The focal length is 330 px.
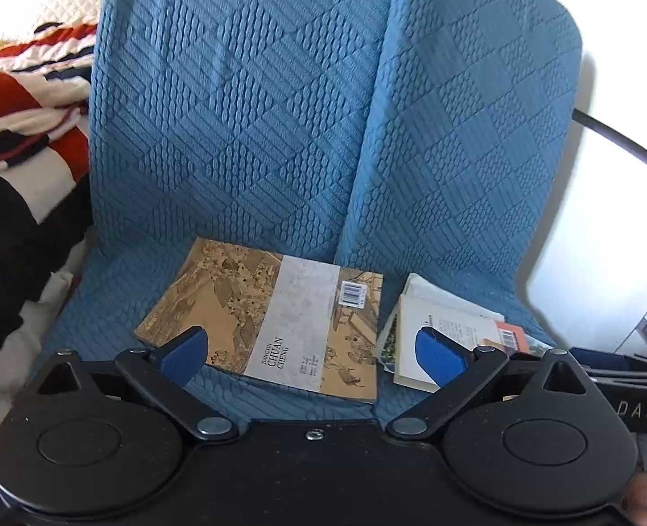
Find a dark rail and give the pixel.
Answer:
(619, 142)

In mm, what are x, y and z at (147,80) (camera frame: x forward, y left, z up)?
(310, 204, 211)

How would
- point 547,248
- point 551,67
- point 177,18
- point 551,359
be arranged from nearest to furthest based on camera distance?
point 551,359 < point 177,18 < point 551,67 < point 547,248

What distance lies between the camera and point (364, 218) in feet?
1.456

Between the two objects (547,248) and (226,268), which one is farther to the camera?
(547,248)

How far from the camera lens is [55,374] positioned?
6.8 centimetres

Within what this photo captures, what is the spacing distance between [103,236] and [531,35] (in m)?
0.702

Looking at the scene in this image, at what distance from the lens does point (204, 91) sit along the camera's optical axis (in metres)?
0.338

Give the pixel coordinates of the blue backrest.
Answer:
(315, 113)

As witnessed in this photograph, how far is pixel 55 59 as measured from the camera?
2.206ft

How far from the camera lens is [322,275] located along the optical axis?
47.2cm

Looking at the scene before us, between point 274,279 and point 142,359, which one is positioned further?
point 274,279

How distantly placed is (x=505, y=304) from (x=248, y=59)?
58.1 centimetres

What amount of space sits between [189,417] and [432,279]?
55.3 centimetres

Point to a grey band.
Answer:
(280, 316)

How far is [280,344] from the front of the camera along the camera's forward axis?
1.281 ft

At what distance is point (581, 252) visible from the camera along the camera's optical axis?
20.17 inches

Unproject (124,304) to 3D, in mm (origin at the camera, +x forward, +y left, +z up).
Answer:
(363, 247, -55)

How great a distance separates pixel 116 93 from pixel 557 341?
33.85 inches

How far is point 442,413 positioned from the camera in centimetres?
6.6

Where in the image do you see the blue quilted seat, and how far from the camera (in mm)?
(235, 396), 326 mm
